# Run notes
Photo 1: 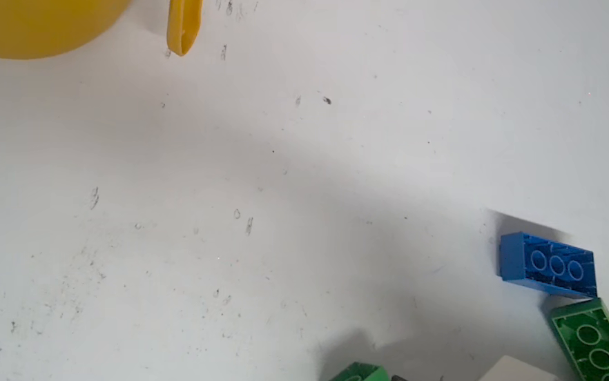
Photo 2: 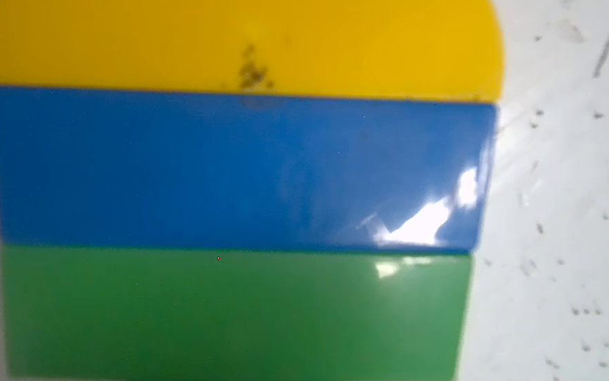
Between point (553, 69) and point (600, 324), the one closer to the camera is point (553, 69).
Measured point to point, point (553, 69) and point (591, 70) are 8 millimetres apart.
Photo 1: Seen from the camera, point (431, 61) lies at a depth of 401 millimetres.
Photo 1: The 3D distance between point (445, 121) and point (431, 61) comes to 50 millimetres.
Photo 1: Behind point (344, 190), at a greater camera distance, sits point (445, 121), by 53 millimetres.
